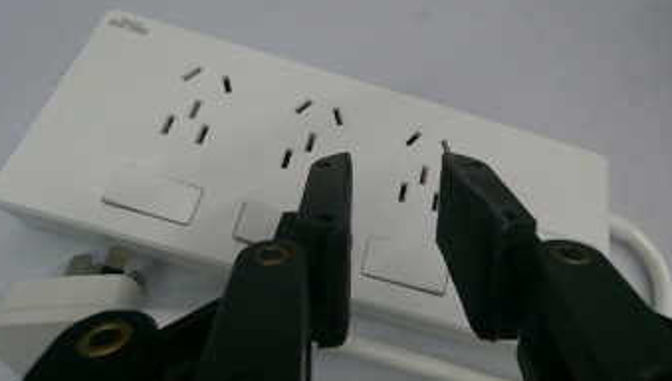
* **depth of point 508,270:** 77 millimetres
* **camera-nearest of the white plug and point 201,36:** the white plug
